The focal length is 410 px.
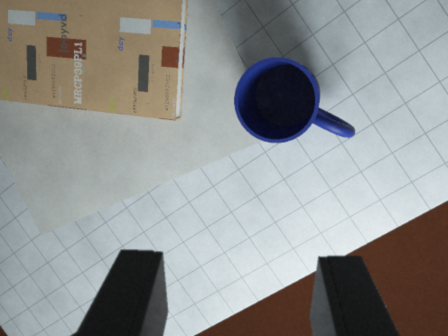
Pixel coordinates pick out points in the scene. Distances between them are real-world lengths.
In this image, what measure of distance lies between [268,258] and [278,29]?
237 millimetres

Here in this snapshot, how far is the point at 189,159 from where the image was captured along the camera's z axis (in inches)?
17.18

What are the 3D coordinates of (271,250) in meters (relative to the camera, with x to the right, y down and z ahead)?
(0.051, 0.089, 0.438)

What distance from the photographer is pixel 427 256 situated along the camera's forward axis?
1267 mm

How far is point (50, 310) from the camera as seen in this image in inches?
20.74

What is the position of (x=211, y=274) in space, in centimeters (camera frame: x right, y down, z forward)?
(-1.3, 12.1, 46.1)

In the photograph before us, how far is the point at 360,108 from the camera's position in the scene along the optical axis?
38.4cm

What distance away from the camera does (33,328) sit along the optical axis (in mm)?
540

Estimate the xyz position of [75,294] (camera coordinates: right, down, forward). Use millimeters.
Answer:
(-185, 158, 512)

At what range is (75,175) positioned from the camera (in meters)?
0.474

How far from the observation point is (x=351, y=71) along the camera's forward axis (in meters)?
0.379

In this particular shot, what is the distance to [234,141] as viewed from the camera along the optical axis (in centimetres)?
42.0

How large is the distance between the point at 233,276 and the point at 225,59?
0.236 m

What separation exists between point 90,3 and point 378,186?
340mm

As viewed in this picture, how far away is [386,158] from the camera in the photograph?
1.276ft
